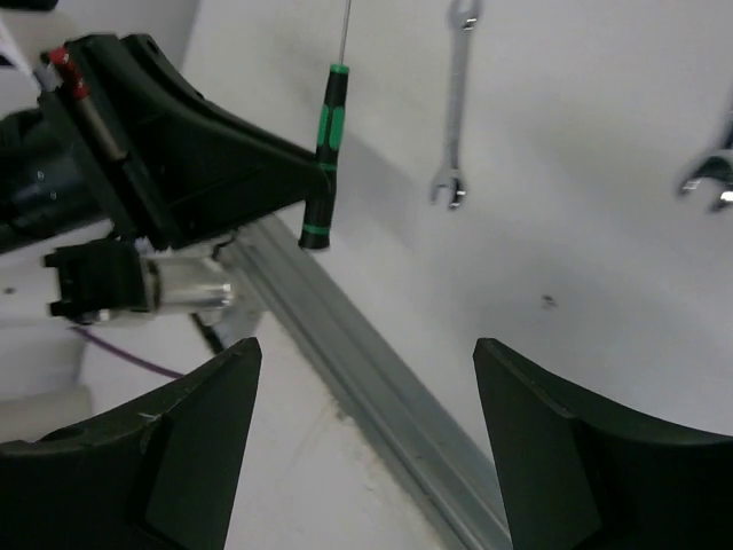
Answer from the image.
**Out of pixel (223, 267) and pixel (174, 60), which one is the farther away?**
Pixel (174, 60).

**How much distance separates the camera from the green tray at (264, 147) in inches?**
This image doesn't seem to have a green tray in it.

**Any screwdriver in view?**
Yes.

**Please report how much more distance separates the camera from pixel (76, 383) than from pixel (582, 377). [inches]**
27.2 in.

